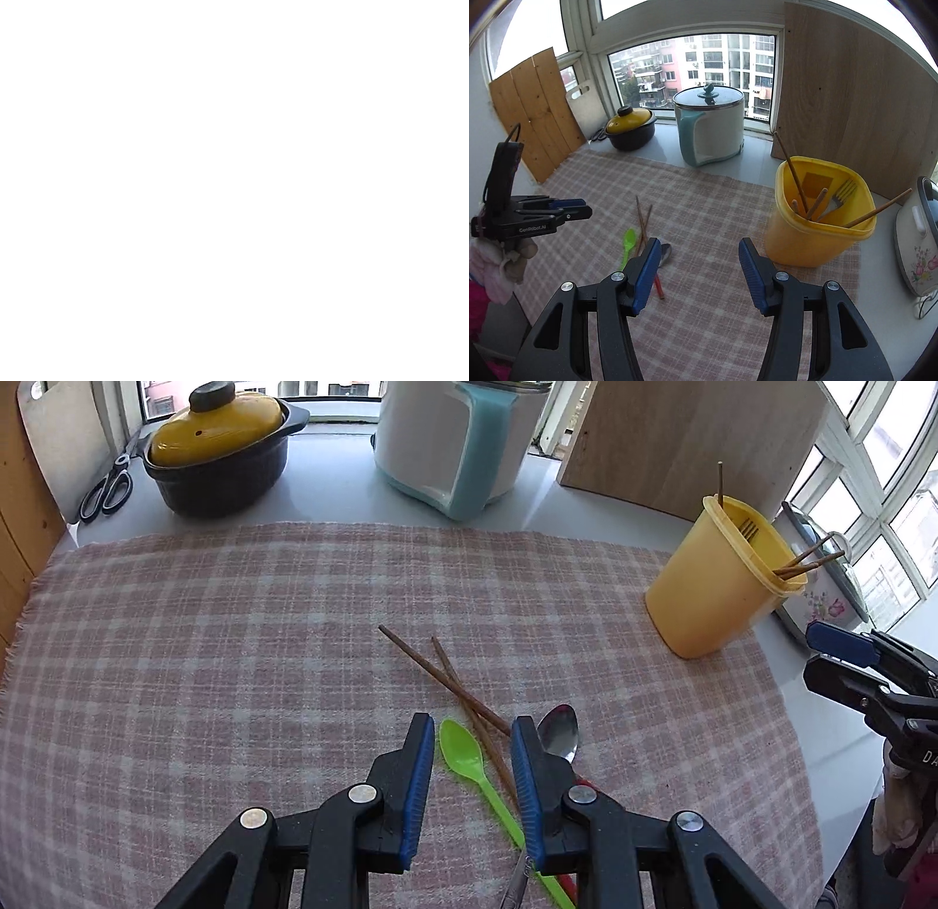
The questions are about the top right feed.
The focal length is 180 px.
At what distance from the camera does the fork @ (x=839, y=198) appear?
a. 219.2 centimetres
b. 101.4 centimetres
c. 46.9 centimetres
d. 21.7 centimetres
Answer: d
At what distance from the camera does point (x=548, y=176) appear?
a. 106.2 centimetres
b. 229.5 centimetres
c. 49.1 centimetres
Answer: c
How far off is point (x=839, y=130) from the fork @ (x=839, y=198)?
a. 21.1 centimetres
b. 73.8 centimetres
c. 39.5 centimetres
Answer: a
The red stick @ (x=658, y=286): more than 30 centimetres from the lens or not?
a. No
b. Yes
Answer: a
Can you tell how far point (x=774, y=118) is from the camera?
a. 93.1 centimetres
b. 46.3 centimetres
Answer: b
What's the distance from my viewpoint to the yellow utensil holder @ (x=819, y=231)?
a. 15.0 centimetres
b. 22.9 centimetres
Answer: a
